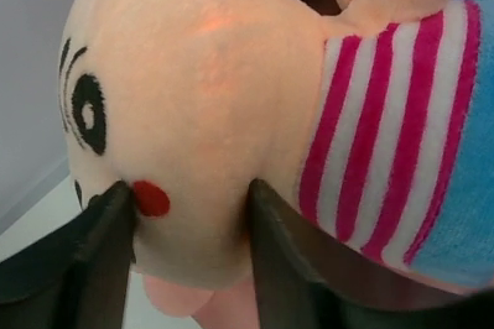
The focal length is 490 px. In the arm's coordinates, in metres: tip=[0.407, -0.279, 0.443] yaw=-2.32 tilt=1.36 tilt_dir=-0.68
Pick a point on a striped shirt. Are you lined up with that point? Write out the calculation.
Striped shirt: at (396, 89)
Spot straight below the gripper: (190, 192)
Error right in the picture ≈ 0.062 m
Error up in the picture ≈ 0.017 m
Picture right, in the arm's axes = (cos(yaw), sin(yaw)) = (cos(-2.32), sin(-2.32)) = (-0.681, -0.732)
Picture up, in the arm's axes = (-sin(yaw), cos(yaw)) = (0.732, -0.681)
Move = error right · picture right + error up · picture up = 0.062 · (-0.681, -0.732) + 0.017 · (0.732, -0.681) = (-0.030, -0.057) m
Goal = tip + move = (0.407, -0.279) + (-0.030, -0.057) = (0.377, -0.336) m
Length of the move = √((-0.030)² + (-0.057)²) = 0.064 m
Lined up (within 0.02 m)? 0.064 ≥ 0.02, so no
